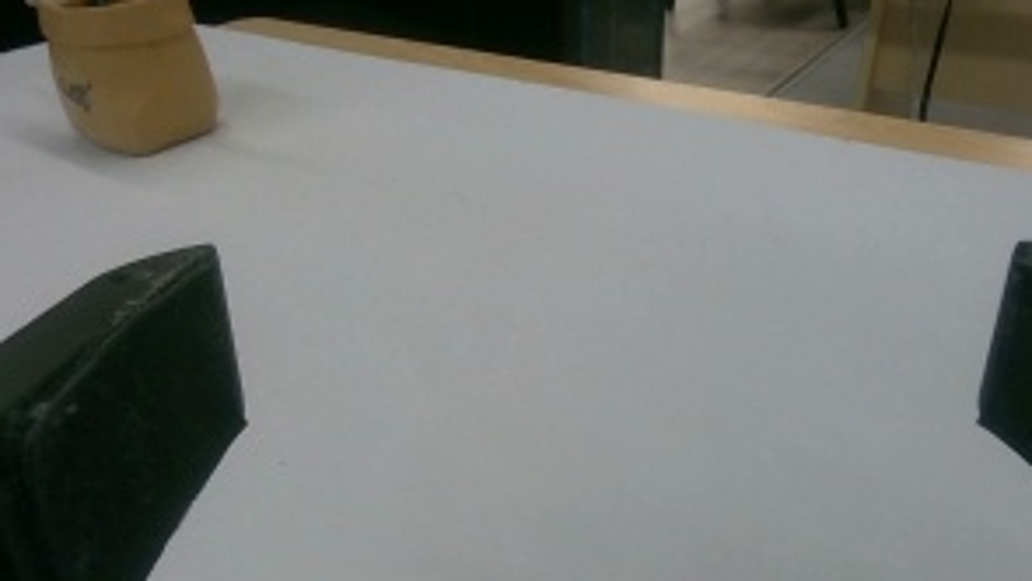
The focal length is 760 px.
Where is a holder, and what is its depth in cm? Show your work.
Location: (134, 64)
Endpoints: (110, 6), (157, 153)
Size in the image = √((157 − 110)² + (153 − 6)²) = 154 px
Actual size ≈ 7.5 cm
Distance = focal length × actual size ÷ size in the image = 760 × 7.5 ÷ 154 = 37.0 cm
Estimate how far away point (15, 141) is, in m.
0.429
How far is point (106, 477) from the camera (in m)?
0.064
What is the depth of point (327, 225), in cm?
33.4
